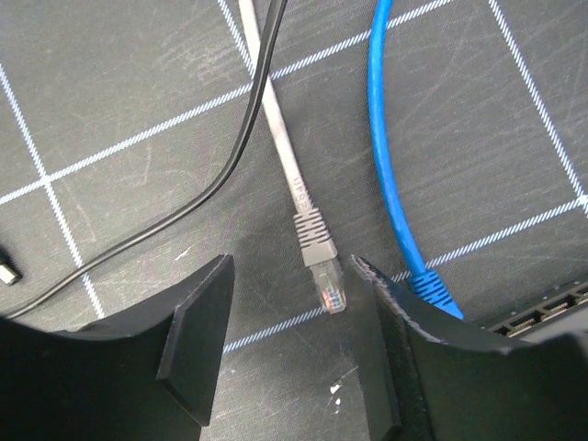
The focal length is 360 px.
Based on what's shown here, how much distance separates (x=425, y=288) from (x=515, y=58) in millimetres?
107

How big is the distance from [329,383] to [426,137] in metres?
0.12

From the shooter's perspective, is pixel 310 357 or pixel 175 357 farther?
pixel 310 357

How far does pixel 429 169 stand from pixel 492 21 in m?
0.07

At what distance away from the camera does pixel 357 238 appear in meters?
0.16

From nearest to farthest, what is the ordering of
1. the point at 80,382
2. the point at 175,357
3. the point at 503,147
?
the point at 80,382
the point at 175,357
the point at 503,147

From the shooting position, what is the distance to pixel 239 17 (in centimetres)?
16.1

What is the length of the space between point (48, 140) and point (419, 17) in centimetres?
17.7

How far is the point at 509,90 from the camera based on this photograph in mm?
154

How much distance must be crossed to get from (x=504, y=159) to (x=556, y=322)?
0.07 m

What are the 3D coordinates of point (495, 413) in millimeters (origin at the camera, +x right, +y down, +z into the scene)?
(24, 23, 42)

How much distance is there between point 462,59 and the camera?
155 millimetres

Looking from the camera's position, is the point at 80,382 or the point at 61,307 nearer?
the point at 80,382

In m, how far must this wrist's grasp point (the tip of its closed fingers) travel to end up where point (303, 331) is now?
0.03

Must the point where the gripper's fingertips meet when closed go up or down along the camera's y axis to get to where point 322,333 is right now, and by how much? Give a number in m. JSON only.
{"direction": "down", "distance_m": 0.032}

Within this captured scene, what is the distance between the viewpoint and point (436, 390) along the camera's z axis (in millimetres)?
55

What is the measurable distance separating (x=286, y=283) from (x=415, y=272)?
0.06 meters

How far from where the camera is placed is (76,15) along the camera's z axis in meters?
0.17

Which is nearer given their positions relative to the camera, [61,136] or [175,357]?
[175,357]

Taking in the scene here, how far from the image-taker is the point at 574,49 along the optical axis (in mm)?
152

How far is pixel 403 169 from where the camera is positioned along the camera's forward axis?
15.6 centimetres

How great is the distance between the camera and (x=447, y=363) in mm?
48

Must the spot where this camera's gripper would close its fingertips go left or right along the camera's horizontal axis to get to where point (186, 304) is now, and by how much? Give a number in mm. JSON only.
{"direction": "left", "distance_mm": 24}

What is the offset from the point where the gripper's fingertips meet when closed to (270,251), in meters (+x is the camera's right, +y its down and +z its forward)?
(-0.008, -0.004, 0.011)

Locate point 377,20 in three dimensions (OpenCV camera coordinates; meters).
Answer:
(0.035, -0.084, 0.151)

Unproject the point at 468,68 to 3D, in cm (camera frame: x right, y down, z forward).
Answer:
(7.5, -6.6, 15.5)

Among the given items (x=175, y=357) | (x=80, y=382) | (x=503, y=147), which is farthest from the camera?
(x=503, y=147)
